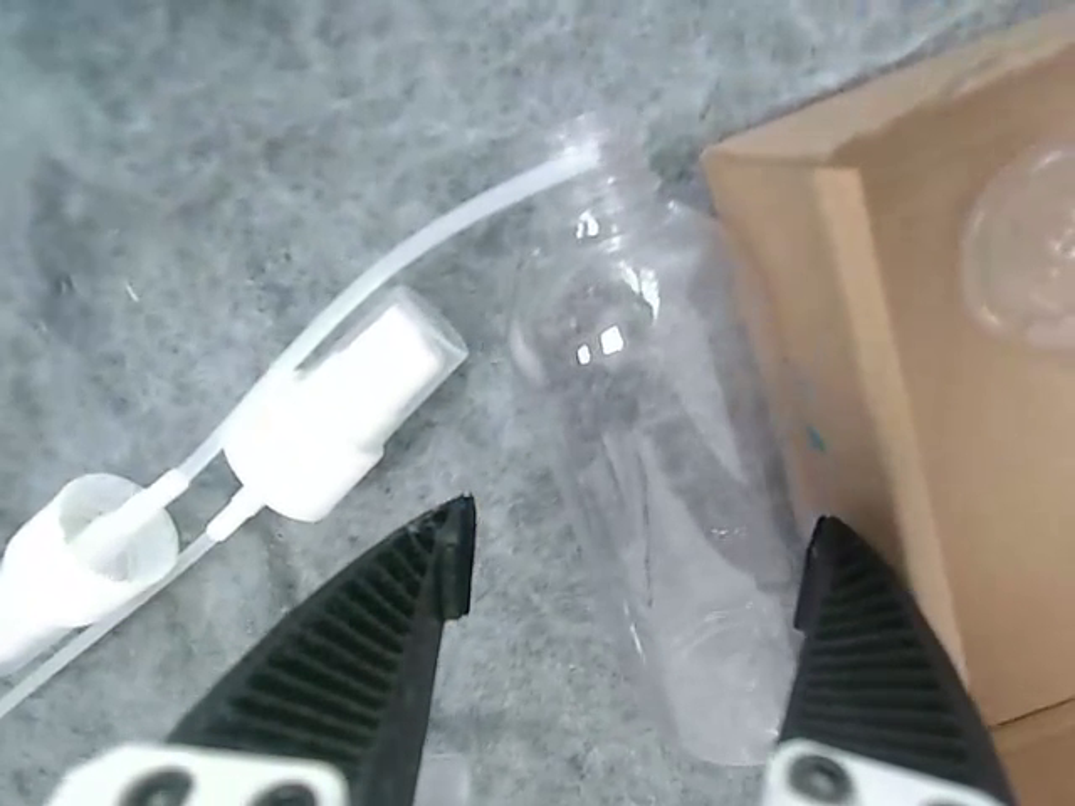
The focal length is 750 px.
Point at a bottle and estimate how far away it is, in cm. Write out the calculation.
Location: (625, 340)
Edges: (557, 479), (741, 437)
Apparent size = √((741 - 557)² + (479 - 437)²) = 189 px
Physical size ≈ 3.9 cm
Distance from the camera = focal length × physical size / apparent size = 750 × 3.9 / 189 = 15.5 cm
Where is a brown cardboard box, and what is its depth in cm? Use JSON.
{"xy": [928, 387], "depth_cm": 16.1}
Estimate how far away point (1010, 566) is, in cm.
17.6
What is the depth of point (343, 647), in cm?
9.8
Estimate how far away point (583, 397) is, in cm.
15.2
